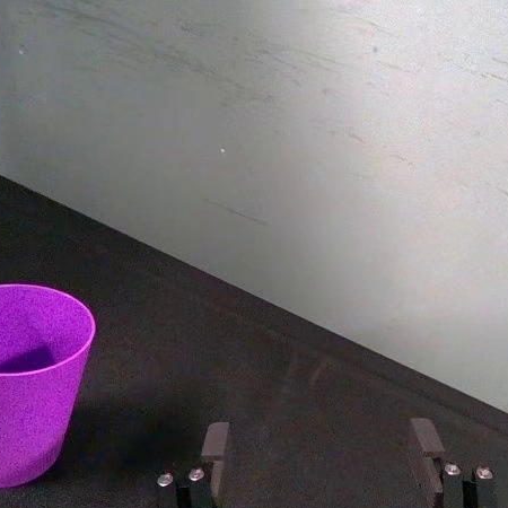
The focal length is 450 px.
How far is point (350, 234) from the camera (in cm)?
70.3
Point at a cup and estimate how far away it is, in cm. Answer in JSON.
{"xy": [7, 385], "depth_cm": 16.9}
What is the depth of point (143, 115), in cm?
74.2
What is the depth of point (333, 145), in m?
0.662
